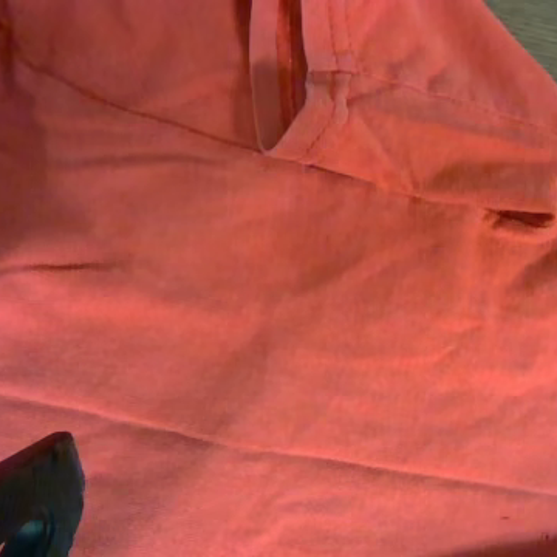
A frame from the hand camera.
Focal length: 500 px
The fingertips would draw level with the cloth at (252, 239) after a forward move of 3 in.
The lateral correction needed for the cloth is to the left.
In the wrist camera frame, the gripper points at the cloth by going up.
